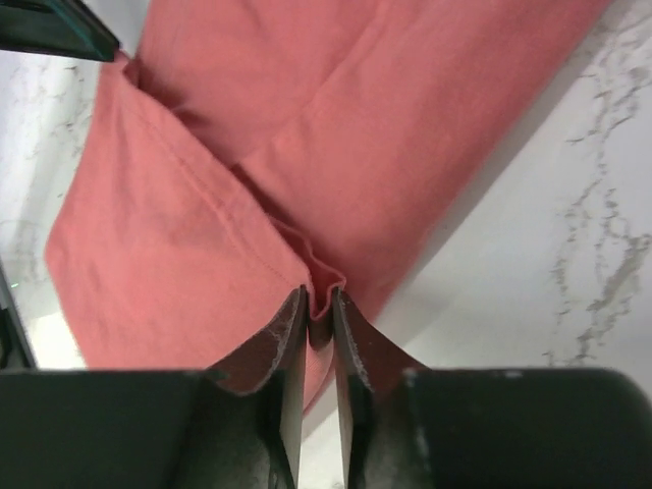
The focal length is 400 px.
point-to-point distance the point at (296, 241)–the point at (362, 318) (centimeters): 6.5
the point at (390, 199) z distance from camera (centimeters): 15.0
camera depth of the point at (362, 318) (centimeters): 11.5
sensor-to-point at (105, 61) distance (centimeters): 25.1
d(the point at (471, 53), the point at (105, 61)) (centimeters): 23.0
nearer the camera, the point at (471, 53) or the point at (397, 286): point at (471, 53)
